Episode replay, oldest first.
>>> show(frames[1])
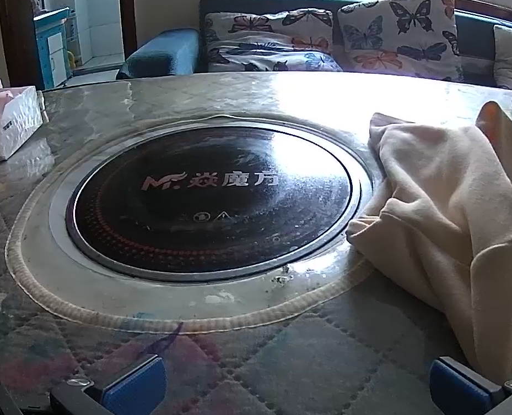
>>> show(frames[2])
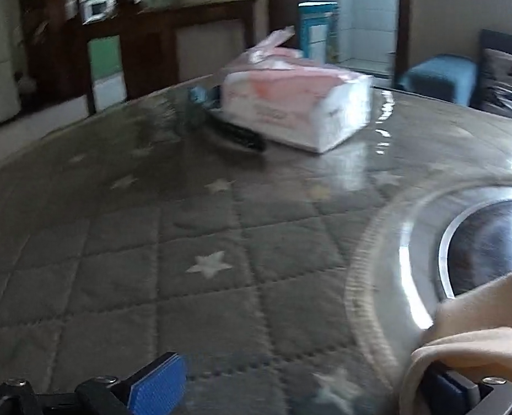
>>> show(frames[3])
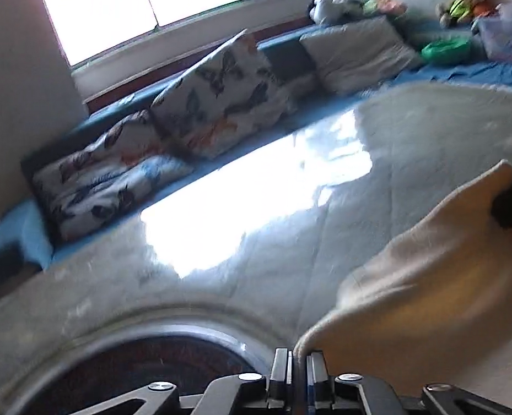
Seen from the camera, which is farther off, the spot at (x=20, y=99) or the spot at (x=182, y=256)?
the spot at (x=20, y=99)

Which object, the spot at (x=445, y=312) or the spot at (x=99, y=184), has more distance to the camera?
That would be the spot at (x=99, y=184).

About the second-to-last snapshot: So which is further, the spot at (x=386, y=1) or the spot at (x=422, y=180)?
The spot at (x=386, y=1) is further.

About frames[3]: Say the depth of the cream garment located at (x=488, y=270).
Approximately 16 centimeters.

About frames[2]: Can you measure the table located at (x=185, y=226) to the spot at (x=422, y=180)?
Best guess: 19 centimeters.

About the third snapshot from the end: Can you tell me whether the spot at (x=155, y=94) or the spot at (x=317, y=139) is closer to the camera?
The spot at (x=317, y=139) is closer.

